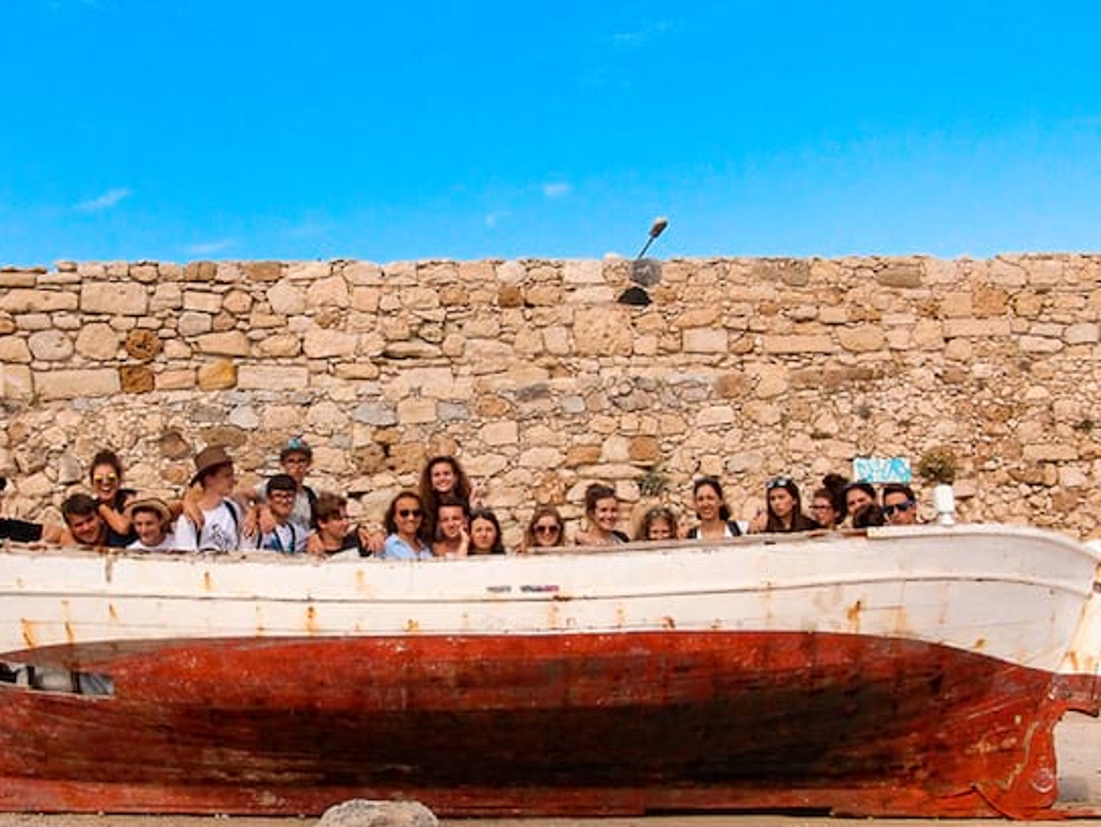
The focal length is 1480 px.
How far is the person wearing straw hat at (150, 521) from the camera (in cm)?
671.5
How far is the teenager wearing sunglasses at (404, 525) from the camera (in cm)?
671.1
